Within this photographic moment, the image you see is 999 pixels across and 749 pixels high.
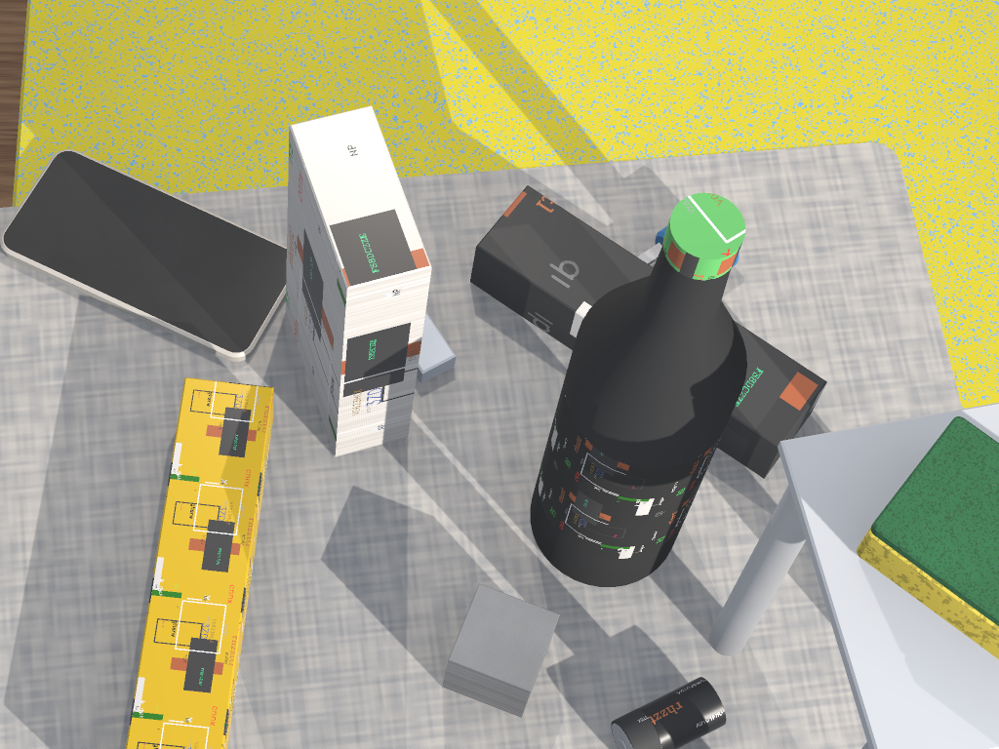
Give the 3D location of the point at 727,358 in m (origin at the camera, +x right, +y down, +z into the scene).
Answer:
(0.097, -0.007, 0.960)

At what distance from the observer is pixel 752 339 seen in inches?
45.65

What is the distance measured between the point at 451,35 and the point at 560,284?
7.51 inches

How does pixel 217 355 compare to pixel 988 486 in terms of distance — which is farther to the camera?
pixel 217 355

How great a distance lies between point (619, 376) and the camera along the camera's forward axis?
3.145 feet

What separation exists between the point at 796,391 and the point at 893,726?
29.1cm

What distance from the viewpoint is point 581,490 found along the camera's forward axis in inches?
41.22

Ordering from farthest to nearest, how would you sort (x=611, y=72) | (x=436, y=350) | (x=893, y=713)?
(x=611, y=72) > (x=436, y=350) > (x=893, y=713)

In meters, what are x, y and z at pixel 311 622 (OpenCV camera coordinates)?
(-0.093, 0.122, 1.113)

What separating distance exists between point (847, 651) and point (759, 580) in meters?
0.136

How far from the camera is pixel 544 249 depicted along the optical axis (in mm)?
1171

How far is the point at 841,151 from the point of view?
126.3cm

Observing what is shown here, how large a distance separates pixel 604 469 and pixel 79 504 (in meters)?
0.282

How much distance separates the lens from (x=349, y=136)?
1023mm

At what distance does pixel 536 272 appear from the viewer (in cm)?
116.5

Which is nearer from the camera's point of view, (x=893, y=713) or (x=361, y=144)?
(x=893, y=713)

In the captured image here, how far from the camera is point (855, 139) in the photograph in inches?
49.92
